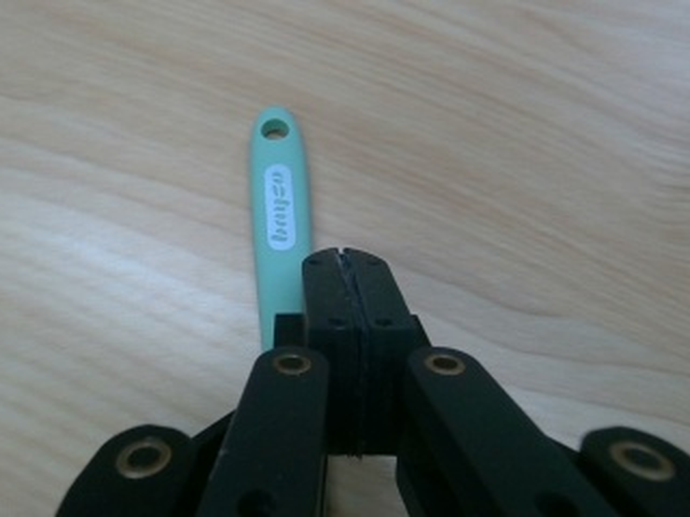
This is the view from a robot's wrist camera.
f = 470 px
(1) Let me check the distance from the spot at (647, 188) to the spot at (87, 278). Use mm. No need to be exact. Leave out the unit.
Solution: 152
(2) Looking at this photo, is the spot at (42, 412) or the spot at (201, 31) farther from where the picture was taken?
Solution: spot at (201, 31)
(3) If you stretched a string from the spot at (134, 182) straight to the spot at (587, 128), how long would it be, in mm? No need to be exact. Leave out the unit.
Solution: 130
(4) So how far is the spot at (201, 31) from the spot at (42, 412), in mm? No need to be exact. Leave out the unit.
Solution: 120
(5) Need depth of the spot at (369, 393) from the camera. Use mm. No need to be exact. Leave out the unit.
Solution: 77
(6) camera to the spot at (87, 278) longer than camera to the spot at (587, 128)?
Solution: No.
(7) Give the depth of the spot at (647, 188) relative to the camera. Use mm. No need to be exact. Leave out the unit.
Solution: 136
